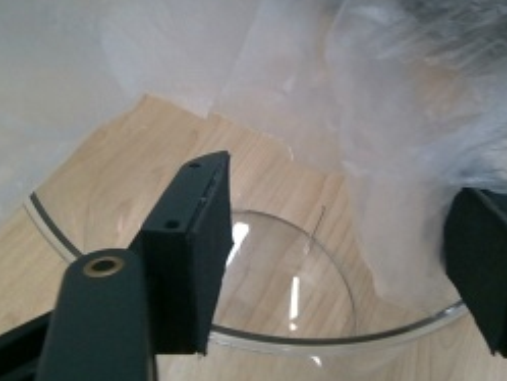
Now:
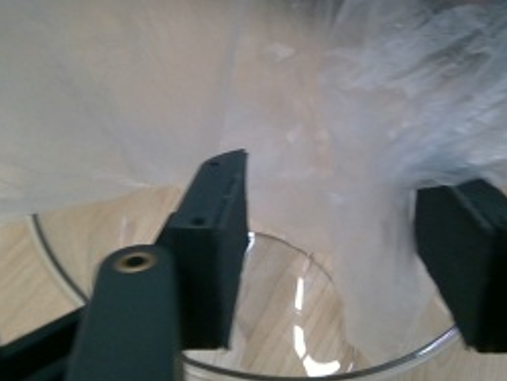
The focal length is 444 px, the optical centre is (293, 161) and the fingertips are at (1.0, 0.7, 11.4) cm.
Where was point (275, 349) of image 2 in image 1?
[276, 331]
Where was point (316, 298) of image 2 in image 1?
[318, 279]
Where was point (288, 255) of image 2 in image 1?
[289, 235]
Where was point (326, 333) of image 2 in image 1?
[328, 315]
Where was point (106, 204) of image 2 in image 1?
[103, 179]
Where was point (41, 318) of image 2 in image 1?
[31, 300]
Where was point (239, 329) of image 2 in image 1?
[236, 311]
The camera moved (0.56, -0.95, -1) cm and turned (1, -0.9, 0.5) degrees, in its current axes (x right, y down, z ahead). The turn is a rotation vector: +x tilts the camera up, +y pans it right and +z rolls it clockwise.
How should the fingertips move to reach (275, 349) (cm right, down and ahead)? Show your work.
Same point in image 1: (276, 331)
Lens distortion: small
Without the rotation = (276, 331) rotated by (-1, 0.9, -0.5) degrees = (284, 340)
Shift in x = 284 − 275 = 9 px, too small to triangulate
Estimated depth ≈ 26.5 cm
Right of the camera = (x − centre x) × depth / focal length = (275 − 293) × 26.5 / 444 = -1.1 cm
Down from the camera = (y − centre y) × depth / focal length = (349 − 161) × 26.5 / 444 = 11.2 cm
From the fingertips = (right, down, depth) − fingertips = (-1.1, 11.2, 26.5) − (1.0, 0.7, 11.4) = (-2.1, 10.5, 15.1) cm
Between the fingers? no
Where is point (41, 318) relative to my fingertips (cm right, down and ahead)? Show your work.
Same point in image 1: (31, 300)
Lens distortion: small
Without the rotation = (31, 300) rotated by (-1, 0.9, -0.5) degrees = (40, 309)
Shift in y = 309 − 318 = -9 px, too small to triangulate
Estimated depth ≈ 25.3 cm
Right of the camera ≈ -14.5 cm
Down from the camera ≈ 9.1 cm
From the fingertips = (right, down, depth) − fingertips = (-14.5, 9.1, 25.3) − (1.0, 0.7, 11.4) = (-15.5, 8.4, 13.9) cm
Between the fingers? no
